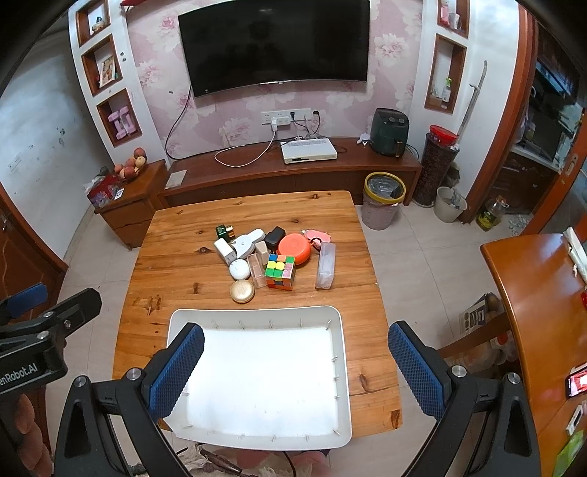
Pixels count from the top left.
<question>Which is nearer in depth, the spot at 342,227 or the colour cube seen at 281,272?</question>
<answer>colour cube seen at 281,272</answer>
<question>Which is nearer in depth, the spot at 298,185 or the spot at 279,248?</question>
<answer>spot at 279,248</answer>
<question>Which is nearer in depth, the spot at 218,260 or the spot at 453,138?</question>
<answer>spot at 218,260</answer>
<question>From this vantage point, how far off is the spot at 135,185, in centimeters? Digits only.</question>
<answer>108.4</answer>
<question>Find the depth of the spot at 189,91. Measure in centimeters. Digits only.</question>
<answer>98.3</answer>
